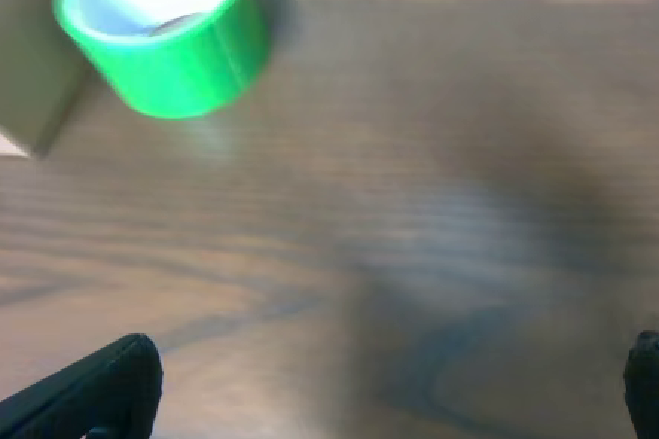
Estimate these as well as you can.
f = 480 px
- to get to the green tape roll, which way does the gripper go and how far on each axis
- Left 135mm, up 58mm, forward 219mm
